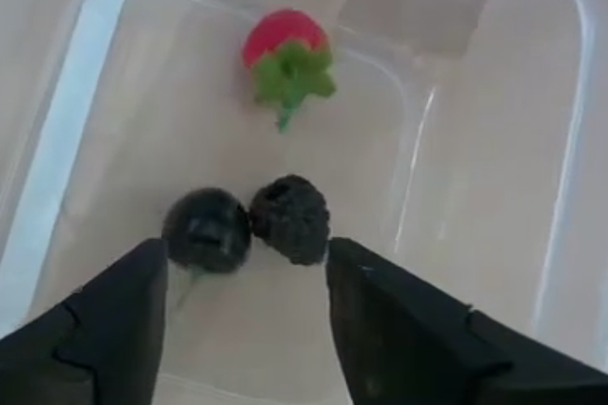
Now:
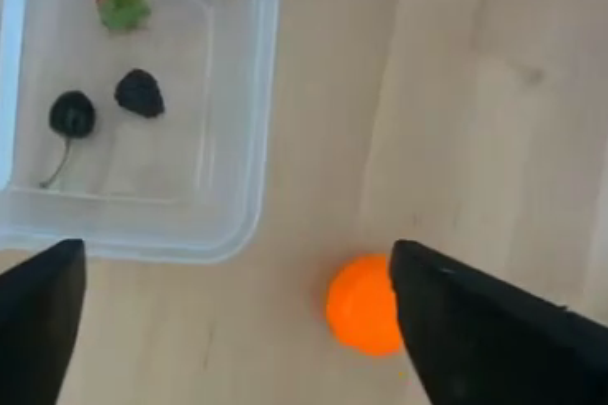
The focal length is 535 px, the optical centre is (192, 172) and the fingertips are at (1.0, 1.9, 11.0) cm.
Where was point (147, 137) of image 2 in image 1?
[279, 294]
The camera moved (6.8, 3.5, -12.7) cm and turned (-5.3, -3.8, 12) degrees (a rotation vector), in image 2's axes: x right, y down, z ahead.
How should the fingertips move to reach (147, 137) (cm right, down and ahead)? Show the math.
In image 1: (279, 294)
Lens distortion: small
With the camera's turn undone = (279, 294) rotated by (5.3, 3.8, -12) degrees = (332, 220)
Disparity in x = 332 - 147 = 185 px
Pixels from centre = 332 - 192 = 140 px
Depth = (focal length · move right - pixels from centre · move ahead) / disparity = (535 · 6.8 - 140 · (-12.7)) / 185 = (3638 - (-1778)) / 185 = 5416 / 185 = 29.3 cm
Right of the camera = (x - centre x) · depth / focal length = (147 - 192) · 29.3 / 535 = -2.5 cm
Down from the camera = (y - centre y) · depth / focal length = (137 - 172) · 29.3 / 535 = -1.9 cm
Offset = (right, down, depth) - fingertips = (-2.5, -1.9, 29.3) - (1.0, 1.9, 11.0) = (-3.5, -3.8, 18.3) cm
Would the fingertips close on that exact spot? no
